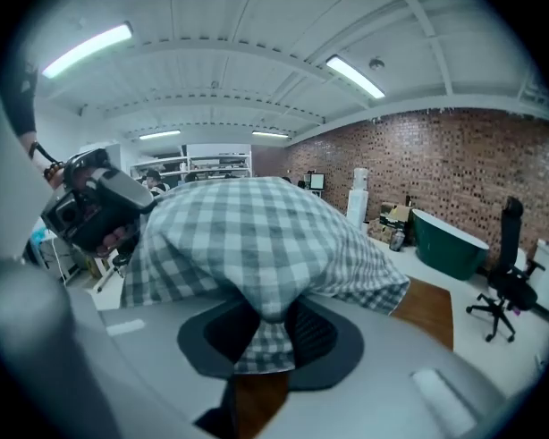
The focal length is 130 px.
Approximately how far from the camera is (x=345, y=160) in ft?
9.645

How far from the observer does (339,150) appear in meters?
3.060

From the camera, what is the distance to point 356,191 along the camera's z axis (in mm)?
2419

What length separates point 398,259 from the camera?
1479 mm

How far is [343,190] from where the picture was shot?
3115 millimetres

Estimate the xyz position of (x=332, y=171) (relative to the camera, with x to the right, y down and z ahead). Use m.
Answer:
(1.536, -1.292, 3.356)

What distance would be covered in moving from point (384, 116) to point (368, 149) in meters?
0.784

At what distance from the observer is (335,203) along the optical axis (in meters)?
3.380

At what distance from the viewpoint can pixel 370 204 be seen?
2.517m

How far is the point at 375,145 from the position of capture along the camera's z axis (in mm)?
2213

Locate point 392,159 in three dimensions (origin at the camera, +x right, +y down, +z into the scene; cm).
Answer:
(223.4, -113.6, 195.5)

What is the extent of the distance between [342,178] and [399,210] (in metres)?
1.668

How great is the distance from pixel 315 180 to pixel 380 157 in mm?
1704

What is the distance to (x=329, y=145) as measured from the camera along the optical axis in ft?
10.829

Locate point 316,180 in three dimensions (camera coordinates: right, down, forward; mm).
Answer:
(1151, -1071, 3522)

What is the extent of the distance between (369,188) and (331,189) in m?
1.091

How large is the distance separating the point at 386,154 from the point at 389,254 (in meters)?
1.898
